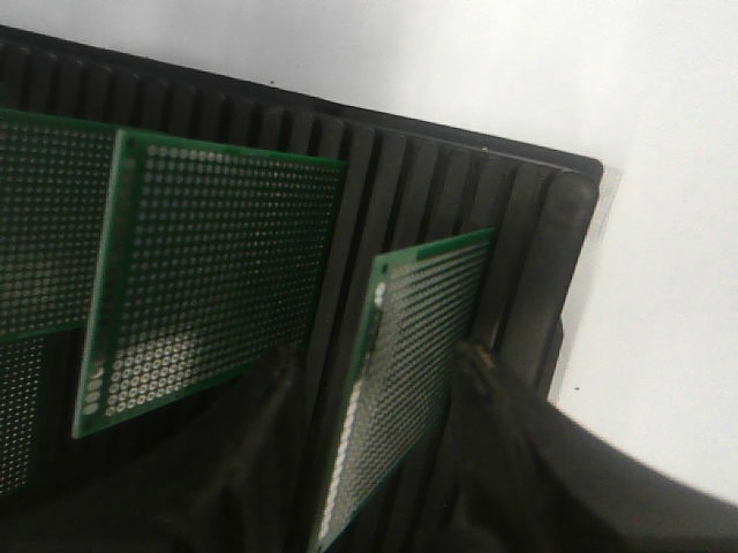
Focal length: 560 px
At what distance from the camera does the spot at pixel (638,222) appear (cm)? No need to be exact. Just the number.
19
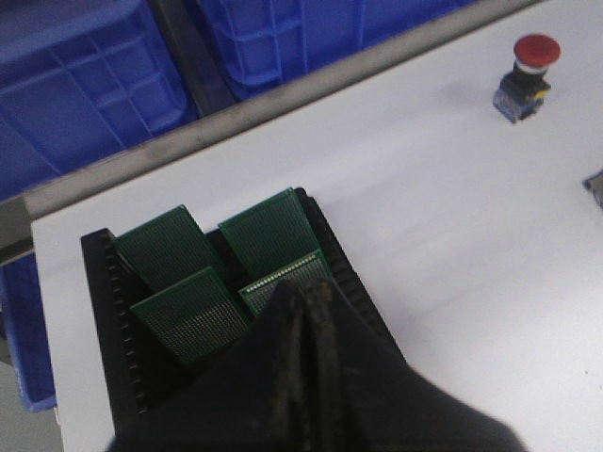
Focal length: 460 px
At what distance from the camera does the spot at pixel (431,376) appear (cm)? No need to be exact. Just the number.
35
